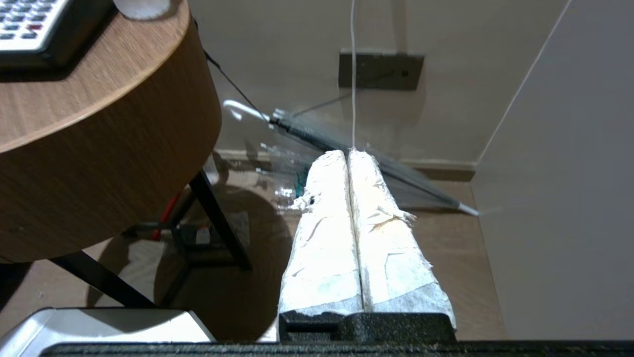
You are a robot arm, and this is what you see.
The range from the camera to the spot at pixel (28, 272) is 77.8 cm.
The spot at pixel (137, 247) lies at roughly 81.6 cm from the camera.
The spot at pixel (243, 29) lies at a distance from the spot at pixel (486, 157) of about 65.3 cm.
